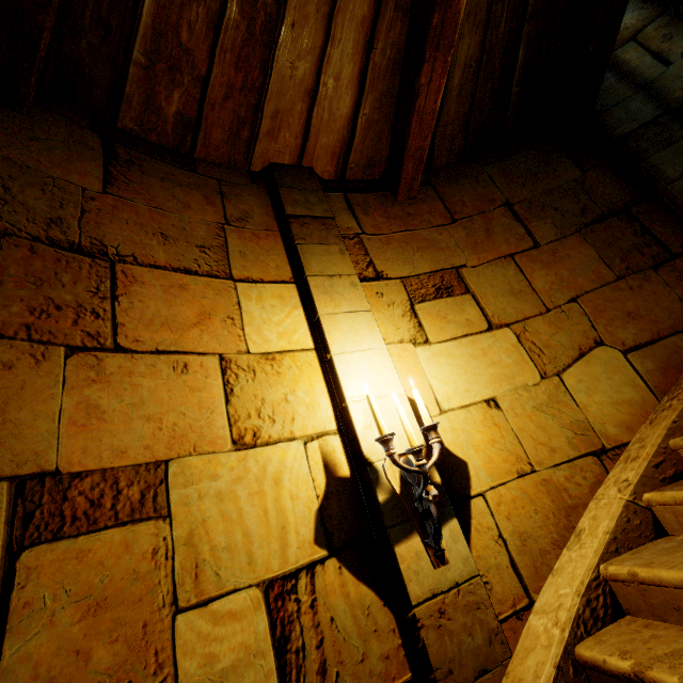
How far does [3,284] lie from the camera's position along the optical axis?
1649 millimetres

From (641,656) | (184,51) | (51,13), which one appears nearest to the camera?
(641,656)

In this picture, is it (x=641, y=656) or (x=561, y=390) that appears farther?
(x=561, y=390)

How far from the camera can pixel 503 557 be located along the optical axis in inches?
84.9

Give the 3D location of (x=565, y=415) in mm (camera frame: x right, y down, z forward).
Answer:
(1777, 590, 2715)

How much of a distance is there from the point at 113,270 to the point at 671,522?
3.57 metres

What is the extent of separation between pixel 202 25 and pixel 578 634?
4.32 meters

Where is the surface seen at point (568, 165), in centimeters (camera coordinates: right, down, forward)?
(247, -191, 372)

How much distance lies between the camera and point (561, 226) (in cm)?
348

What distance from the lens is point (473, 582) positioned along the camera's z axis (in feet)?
6.29

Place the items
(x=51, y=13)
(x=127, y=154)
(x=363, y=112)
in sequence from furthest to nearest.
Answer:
(x=363, y=112) > (x=127, y=154) > (x=51, y=13)

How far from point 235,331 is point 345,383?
2.75 feet

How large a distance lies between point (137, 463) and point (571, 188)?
4.52 m

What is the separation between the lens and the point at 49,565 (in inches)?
50.2

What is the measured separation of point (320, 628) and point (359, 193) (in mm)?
3713

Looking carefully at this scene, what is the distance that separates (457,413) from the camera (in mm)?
2623

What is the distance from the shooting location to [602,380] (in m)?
2.82

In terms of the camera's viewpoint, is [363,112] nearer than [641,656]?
No

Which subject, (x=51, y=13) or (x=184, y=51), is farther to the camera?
(x=184, y=51)

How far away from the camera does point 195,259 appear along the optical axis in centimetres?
252

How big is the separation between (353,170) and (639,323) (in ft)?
10.2

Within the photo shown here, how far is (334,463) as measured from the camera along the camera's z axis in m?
2.14

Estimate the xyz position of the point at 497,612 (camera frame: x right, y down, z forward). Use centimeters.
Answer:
(91, 158, 199)
